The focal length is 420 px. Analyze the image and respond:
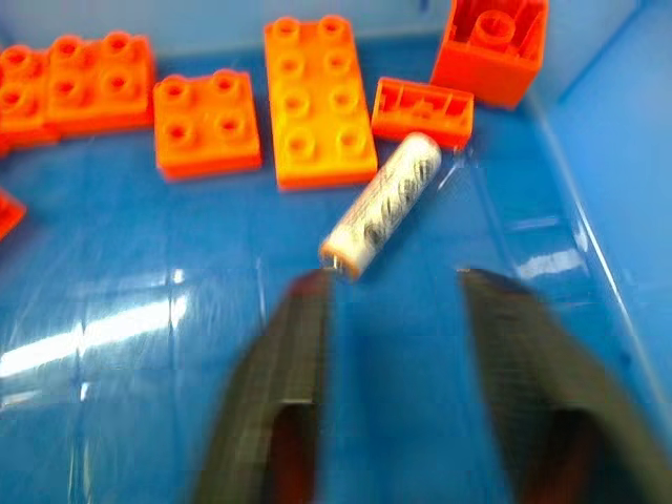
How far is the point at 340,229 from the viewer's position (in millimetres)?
125

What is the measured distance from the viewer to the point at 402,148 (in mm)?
138

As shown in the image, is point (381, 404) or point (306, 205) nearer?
point (381, 404)

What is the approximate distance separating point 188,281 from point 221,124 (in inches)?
2.06

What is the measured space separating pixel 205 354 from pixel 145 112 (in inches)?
3.32

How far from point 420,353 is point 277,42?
118 millimetres

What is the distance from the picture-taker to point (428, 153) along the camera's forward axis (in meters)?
0.136

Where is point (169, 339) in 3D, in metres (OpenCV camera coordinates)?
(-0.047, 0.025, 0.119)

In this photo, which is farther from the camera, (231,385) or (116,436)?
(116,436)

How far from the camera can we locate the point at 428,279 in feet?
0.421

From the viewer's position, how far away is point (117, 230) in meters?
0.132

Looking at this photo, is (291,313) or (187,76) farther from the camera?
(187,76)

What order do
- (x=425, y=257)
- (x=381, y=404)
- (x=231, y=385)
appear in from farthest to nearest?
(x=425, y=257) > (x=381, y=404) > (x=231, y=385)

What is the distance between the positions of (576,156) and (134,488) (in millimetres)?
165

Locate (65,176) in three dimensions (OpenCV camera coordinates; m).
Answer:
(-0.089, -0.025, 0.138)

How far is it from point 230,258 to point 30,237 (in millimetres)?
63

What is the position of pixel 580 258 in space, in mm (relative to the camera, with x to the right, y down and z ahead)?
(82, 2, 136)

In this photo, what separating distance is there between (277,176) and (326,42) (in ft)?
0.188

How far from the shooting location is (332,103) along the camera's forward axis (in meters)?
0.140

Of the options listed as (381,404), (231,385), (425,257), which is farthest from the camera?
(425,257)

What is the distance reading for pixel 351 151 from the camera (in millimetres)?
134

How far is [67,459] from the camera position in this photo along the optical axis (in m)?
0.107

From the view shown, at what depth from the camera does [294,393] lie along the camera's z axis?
6.2 centimetres
